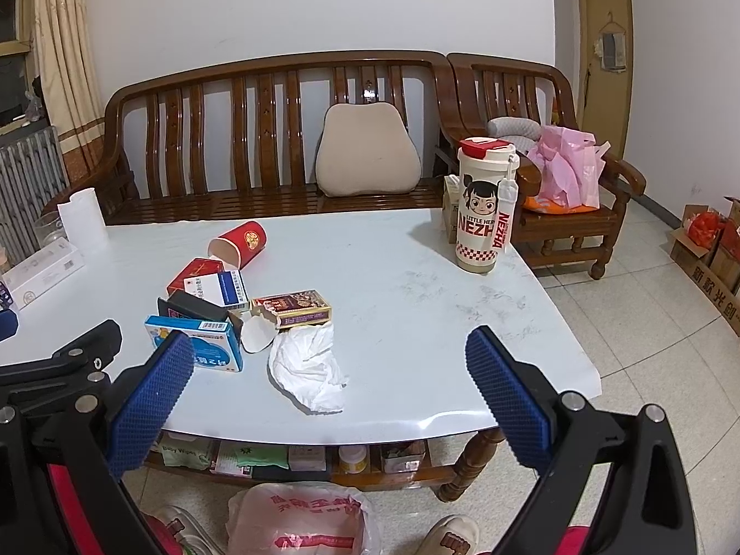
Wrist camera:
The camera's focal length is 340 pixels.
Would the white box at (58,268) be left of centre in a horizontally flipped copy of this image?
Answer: no
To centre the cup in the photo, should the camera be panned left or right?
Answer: left
